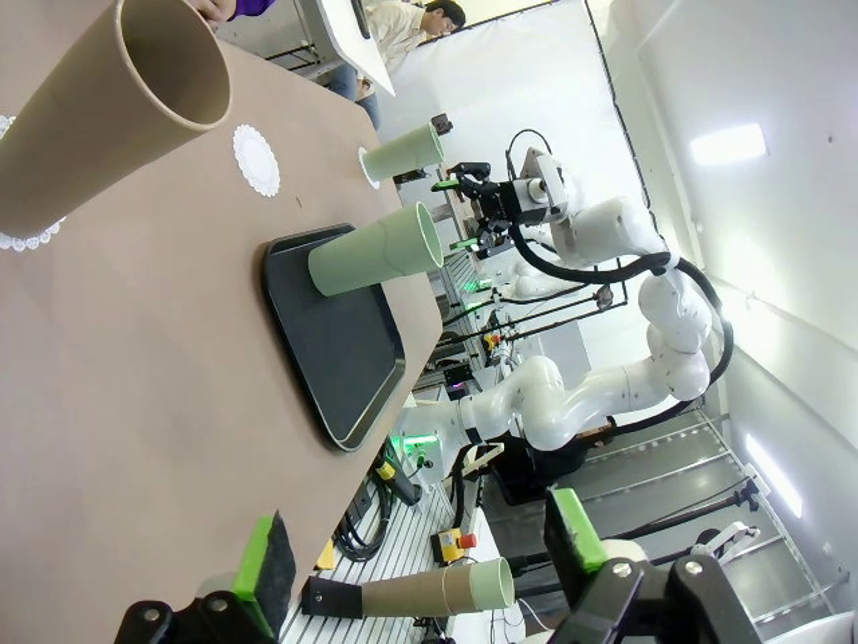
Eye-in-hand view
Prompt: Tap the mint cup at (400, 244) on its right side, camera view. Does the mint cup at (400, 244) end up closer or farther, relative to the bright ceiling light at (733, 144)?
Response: farther

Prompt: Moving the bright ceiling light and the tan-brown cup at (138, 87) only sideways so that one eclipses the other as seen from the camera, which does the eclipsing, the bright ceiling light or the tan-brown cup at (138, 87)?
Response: the tan-brown cup

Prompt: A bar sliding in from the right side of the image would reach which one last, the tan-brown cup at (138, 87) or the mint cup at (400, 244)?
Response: the tan-brown cup

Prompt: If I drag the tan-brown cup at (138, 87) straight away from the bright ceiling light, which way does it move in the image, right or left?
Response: left

